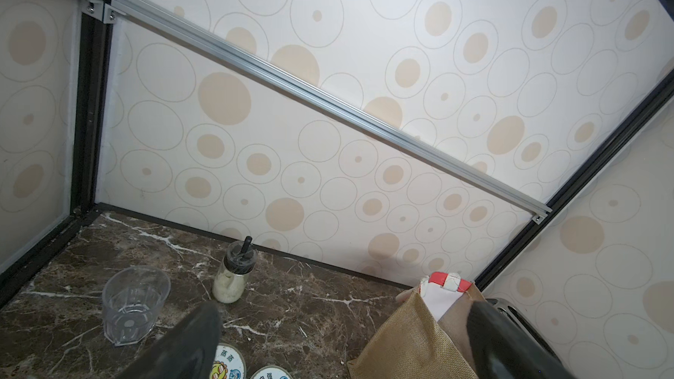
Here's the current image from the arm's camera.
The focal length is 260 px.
Seen from the wrist camera, the picture-lid jars at x=226, y=374 is offset from the fingertips by 16.6 centimetres to the left.
In the end effector frame, the vertical misalignment between the approach axis and the picture-lid jars at x=226, y=374 is 31.9 centimetres down.
The axial distance from the jaws to the picture-lid jars at x=226, y=374 is 14.1 centimetres.
